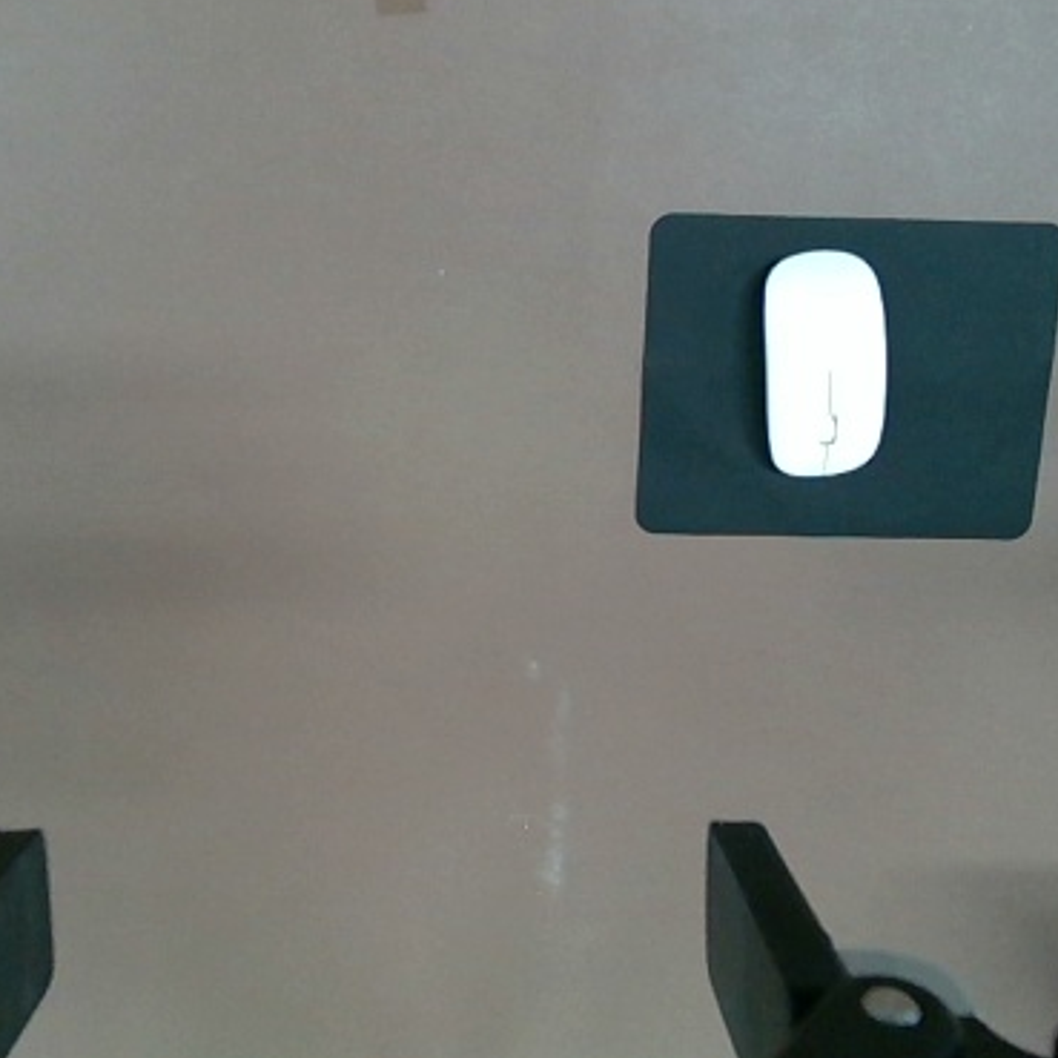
The white mouse — how wide is it in reality?
Options: 51 cm | 25 cm | 12 cm | 6 cm
6 cm
